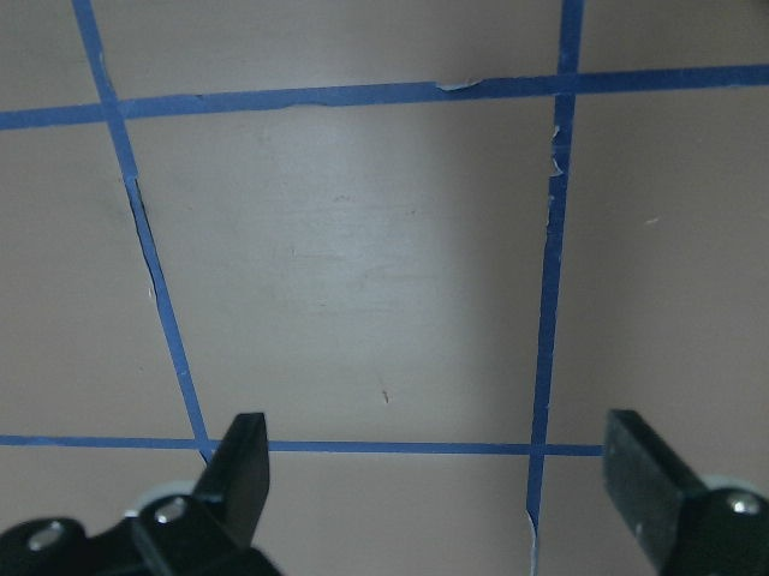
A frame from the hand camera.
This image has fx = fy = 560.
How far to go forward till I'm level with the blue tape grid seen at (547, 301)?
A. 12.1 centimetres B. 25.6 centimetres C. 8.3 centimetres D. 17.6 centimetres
D
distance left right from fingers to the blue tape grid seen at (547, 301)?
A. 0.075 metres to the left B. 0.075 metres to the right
B
